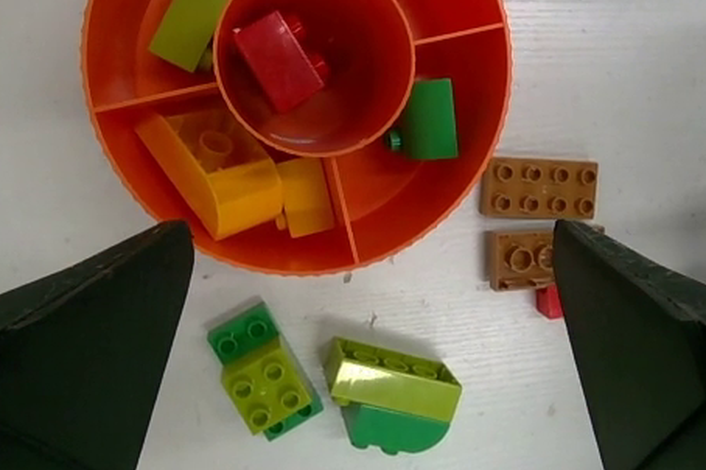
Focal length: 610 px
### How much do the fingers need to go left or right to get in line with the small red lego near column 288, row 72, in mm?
left by 30

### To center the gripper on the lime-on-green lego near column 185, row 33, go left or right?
left

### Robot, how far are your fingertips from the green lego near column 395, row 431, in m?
0.184

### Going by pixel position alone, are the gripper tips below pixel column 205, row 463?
No

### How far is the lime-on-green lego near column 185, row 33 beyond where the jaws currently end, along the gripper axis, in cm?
10.6

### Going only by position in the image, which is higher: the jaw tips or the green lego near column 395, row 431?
The jaw tips

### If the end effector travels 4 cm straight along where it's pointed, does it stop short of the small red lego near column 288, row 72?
Yes

